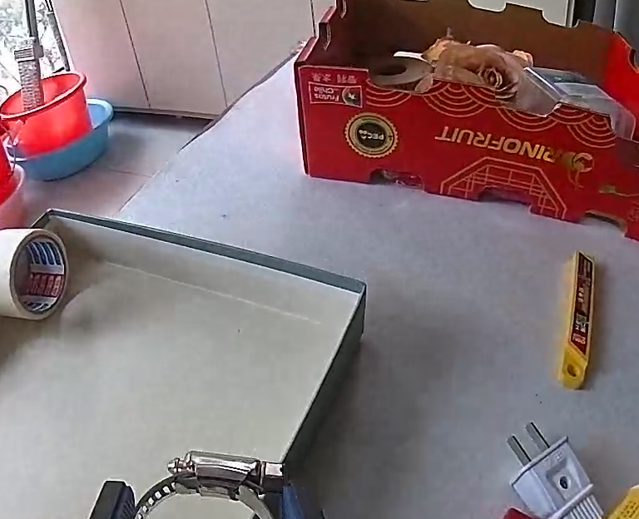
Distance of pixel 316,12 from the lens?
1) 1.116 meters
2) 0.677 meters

1

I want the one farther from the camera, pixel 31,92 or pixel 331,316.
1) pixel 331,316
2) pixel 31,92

2

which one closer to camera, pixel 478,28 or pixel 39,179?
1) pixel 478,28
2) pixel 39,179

1

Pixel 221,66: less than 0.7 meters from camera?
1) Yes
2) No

2

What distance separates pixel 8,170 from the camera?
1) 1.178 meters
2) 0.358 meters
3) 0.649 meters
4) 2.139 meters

1

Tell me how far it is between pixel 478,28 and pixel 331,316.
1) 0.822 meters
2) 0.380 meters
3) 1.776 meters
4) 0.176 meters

2

